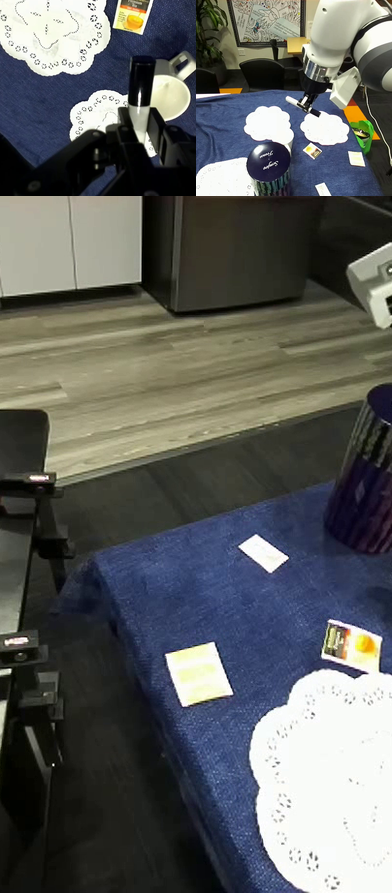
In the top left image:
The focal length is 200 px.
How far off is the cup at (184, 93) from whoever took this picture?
I'd say 32.5 cm.

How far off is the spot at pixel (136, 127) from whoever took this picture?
I'd say 16.0 cm.

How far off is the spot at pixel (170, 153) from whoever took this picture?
I'd say 11.4 cm.

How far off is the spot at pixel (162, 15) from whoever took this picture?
I'd say 33.9 cm.

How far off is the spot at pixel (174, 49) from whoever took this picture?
I'd say 37.1 cm.

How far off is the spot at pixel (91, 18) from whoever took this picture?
I'd say 36.4 cm.

